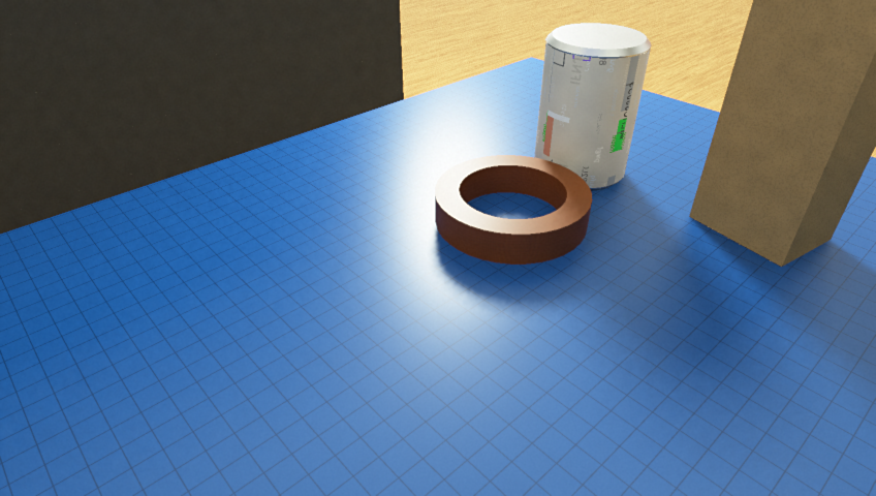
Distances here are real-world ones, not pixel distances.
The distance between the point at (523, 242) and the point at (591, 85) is 4.9 in.
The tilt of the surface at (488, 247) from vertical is 0°.
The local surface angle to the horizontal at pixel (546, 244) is 90°.
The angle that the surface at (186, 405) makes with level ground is 0°.
